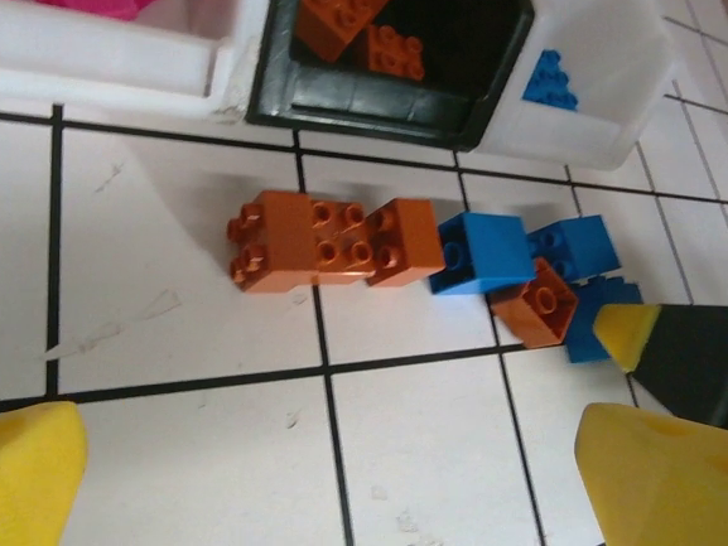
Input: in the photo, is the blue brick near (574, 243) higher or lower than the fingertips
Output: higher
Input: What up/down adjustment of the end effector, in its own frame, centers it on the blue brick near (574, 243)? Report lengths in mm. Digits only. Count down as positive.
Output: 41
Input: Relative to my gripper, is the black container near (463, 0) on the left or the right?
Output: right
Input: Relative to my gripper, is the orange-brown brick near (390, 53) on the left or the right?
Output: right
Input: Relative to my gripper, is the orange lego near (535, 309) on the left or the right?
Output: right
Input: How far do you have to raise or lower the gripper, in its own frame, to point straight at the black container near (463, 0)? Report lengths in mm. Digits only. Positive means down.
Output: -72
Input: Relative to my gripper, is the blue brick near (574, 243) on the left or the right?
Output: right
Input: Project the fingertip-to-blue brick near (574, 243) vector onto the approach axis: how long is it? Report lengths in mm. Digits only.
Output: 163
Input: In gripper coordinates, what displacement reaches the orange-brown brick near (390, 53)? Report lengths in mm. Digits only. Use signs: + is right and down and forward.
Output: 32, -48, 198
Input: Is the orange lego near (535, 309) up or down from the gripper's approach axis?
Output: down
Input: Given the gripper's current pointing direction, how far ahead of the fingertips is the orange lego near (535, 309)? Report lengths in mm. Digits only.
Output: 137
